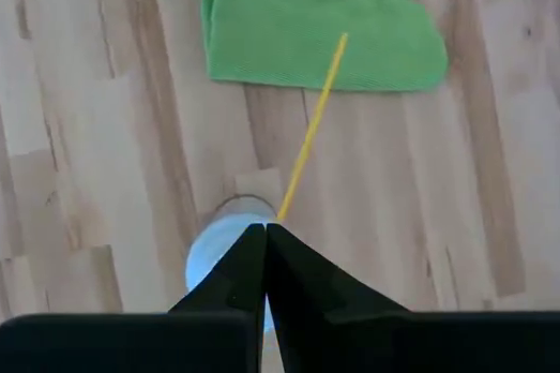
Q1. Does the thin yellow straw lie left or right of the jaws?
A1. Right.

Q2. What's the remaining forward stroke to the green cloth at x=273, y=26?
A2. 26.1 cm.

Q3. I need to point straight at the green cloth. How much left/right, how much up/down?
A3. Right: 2.5 cm; up: 7.7 cm.

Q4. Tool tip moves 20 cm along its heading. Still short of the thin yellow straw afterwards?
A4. Yes.

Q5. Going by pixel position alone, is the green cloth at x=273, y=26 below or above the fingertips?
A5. Above.

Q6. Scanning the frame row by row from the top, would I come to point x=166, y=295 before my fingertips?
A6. No.

